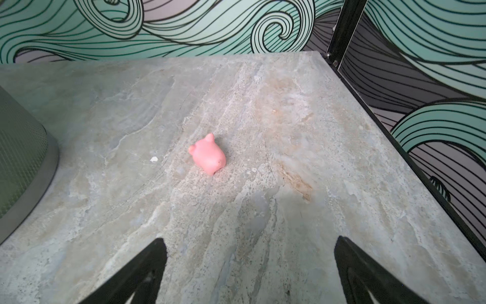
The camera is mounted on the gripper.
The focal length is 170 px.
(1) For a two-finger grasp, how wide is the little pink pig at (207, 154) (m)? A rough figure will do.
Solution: roughly 0.03 m
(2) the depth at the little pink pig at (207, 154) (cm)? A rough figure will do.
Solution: roughly 19 cm
